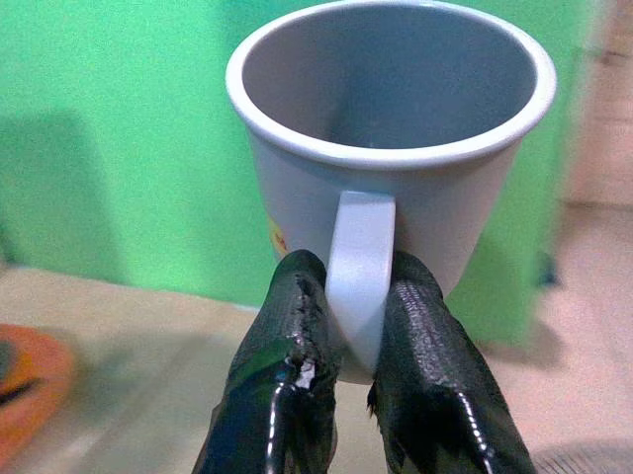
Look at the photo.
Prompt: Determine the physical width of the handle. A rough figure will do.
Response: ~12 millimetres

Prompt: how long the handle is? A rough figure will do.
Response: ~31 millimetres

